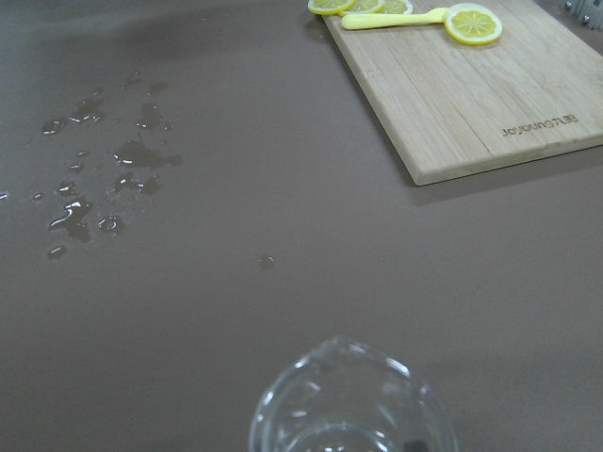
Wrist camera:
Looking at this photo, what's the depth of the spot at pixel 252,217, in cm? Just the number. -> 35.5
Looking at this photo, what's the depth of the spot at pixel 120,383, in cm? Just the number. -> 27.6
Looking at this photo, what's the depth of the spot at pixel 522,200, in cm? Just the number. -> 34.9
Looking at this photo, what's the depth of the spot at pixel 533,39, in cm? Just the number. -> 46.2
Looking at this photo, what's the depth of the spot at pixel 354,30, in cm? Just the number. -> 49.4
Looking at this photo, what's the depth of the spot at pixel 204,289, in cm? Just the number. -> 31.5
